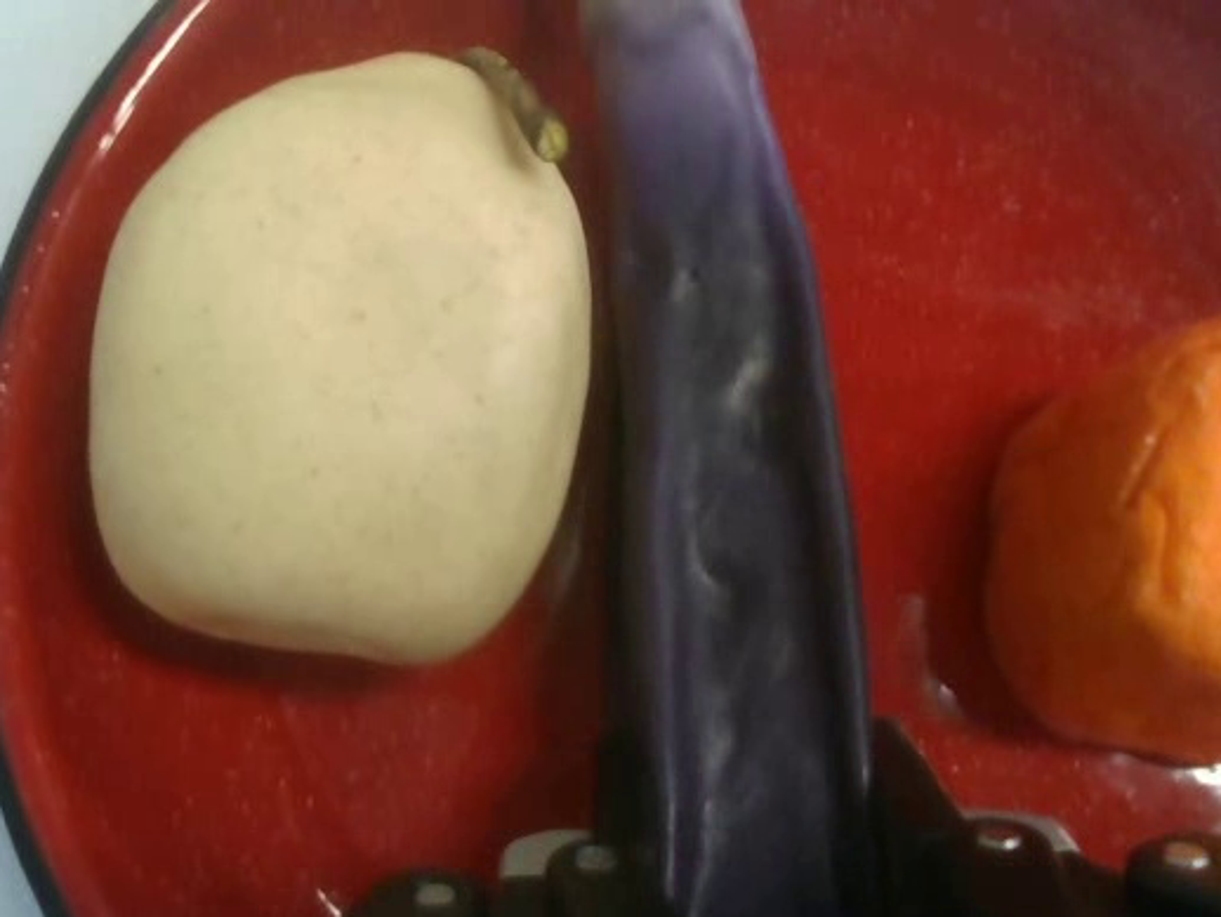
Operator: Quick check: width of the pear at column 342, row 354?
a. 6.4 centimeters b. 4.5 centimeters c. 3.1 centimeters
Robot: a.
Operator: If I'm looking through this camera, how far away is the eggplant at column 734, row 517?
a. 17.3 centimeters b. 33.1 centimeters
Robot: a.
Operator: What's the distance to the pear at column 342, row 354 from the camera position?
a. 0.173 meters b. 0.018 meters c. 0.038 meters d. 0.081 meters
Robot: a.
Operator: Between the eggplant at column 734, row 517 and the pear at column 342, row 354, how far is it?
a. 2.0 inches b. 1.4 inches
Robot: a.
